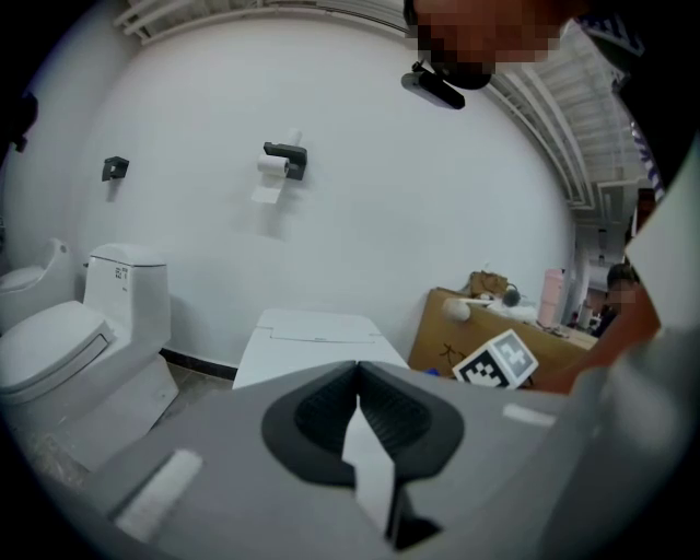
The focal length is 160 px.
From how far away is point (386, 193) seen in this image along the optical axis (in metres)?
0.72

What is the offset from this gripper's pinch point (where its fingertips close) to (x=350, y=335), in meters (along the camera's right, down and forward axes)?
(-0.017, 0.126, 0.394)

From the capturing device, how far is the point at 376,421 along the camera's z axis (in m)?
0.08

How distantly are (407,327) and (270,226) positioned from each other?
0.84m

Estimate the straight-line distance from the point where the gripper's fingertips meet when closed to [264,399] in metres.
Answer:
0.07

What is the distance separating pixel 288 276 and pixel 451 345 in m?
0.76

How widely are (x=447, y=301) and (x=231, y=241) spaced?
92.4 centimetres

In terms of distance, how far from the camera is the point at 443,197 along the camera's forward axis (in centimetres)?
79.6

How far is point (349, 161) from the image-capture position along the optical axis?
0.66m

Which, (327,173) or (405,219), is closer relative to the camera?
(327,173)

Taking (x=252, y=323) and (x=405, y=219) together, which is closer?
(x=252, y=323)

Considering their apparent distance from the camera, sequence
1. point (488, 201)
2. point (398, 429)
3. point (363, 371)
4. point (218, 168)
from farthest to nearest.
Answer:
point (488, 201)
point (218, 168)
point (363, 371)
point (398, 429)

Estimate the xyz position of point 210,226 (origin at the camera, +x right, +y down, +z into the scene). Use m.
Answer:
(-0.623, -0.226, 0.569)

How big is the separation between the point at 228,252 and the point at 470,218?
1320 millimetres

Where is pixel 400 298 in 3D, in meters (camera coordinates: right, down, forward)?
(0.243, 0.100, 0.825)

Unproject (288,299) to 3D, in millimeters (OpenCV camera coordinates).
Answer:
(-289, 91, 699)

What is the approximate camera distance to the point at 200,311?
0.60 metres

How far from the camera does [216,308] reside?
62.3 centimetres

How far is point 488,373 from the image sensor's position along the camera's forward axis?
14.3cm

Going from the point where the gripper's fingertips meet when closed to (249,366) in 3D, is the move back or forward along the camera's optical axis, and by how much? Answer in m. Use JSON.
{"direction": "forward", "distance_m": 0.165}

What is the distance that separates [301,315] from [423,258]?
0.66 meters

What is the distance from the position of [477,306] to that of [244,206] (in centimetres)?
103.8

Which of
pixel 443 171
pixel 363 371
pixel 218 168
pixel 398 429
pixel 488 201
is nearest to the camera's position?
pixel 398 429

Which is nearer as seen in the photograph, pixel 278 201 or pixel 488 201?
pixel 278 201

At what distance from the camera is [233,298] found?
0.64 meters

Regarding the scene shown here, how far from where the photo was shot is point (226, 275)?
0.62 m

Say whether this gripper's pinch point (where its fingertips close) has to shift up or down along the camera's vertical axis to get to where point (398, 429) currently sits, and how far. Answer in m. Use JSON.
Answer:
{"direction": "down", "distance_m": 0.022}
